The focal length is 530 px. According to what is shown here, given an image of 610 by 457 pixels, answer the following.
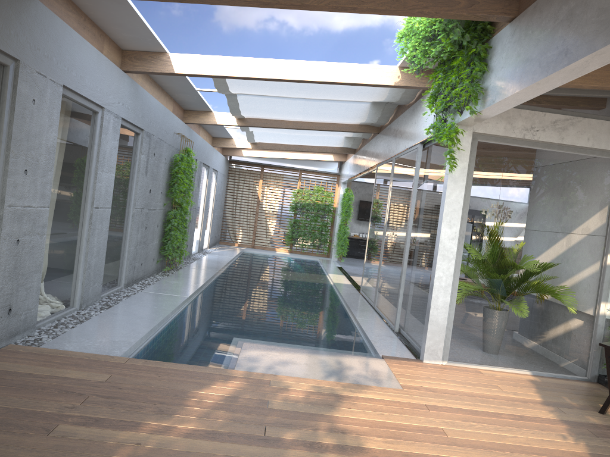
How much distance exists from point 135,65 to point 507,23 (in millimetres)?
4684

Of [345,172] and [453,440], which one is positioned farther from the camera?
[345,172]

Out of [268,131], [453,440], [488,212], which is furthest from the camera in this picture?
[268,131]

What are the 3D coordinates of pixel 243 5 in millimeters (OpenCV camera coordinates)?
(-534, -1937, 4574)

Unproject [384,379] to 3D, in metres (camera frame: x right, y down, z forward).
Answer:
(0.78, 1.48, 5.17)

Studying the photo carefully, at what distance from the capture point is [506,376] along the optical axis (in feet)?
19.1

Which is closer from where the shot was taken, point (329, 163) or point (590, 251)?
point (590, 251)

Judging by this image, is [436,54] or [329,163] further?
[329,163]

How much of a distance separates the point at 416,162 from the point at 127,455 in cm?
574

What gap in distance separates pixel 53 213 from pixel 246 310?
3396 mm

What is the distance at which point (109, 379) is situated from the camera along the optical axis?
4.20m

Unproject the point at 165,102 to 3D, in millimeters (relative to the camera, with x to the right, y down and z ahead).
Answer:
(-2529, -2292, 9565)

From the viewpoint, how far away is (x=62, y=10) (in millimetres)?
5216

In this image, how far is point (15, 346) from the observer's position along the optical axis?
474cm

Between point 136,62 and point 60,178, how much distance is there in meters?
2.25

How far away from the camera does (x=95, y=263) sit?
6.75 metres

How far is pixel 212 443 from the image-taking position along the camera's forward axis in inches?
131

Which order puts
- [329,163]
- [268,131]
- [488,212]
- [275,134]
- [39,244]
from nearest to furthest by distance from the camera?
[39,244]
[488,212]
[268,131]
[275,134]
[329,163]

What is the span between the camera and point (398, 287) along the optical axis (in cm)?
775

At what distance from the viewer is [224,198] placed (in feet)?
63.5

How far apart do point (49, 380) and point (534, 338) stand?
5016mm

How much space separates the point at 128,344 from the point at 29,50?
9.32ft

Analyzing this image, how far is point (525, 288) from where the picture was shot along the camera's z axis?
6051 millimetres
